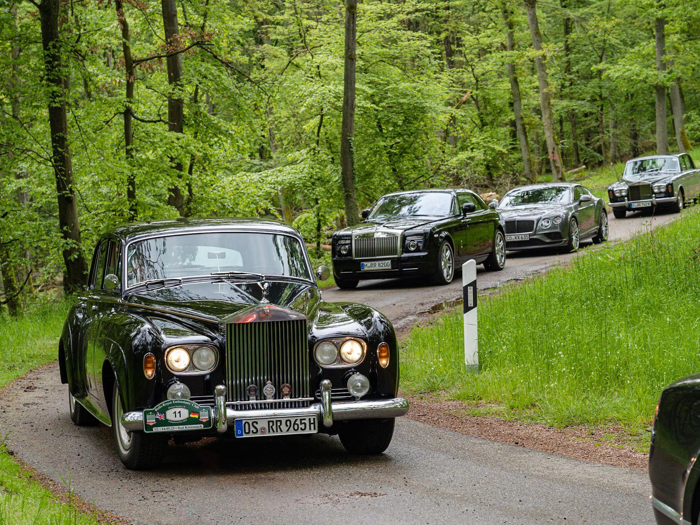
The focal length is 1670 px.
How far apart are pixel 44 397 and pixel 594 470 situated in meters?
9.05

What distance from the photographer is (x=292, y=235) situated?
1544 centimetres

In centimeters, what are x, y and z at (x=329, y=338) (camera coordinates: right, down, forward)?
(-15, 56, 1219)

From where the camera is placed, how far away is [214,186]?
159ft

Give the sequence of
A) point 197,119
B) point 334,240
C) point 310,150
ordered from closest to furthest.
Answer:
point 334,240
point 197,119
point 310,150

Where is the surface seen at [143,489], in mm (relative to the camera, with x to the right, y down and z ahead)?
(-1377, 1515, 11105)

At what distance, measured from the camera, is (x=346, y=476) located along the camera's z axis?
11.7 m

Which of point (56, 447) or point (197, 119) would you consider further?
point (197, 119)

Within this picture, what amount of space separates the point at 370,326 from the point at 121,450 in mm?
2088

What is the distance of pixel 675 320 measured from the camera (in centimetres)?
1832

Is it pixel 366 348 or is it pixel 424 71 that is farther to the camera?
pixel 424 71

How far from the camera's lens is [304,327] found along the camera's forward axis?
39.3 feet

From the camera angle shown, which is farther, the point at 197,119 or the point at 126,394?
the point at 197,119

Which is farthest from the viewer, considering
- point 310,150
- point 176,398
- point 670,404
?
point 310,150

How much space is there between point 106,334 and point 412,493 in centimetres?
345

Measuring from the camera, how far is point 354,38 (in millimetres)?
46031

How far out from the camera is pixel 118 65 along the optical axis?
186 feet

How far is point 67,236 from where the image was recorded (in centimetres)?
3517

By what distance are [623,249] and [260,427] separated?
17.3m

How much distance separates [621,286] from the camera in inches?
885

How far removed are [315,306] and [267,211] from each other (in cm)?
6403

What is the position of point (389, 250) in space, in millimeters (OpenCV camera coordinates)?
(780, -231, 32998)

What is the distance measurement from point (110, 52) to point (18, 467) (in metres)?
51.1
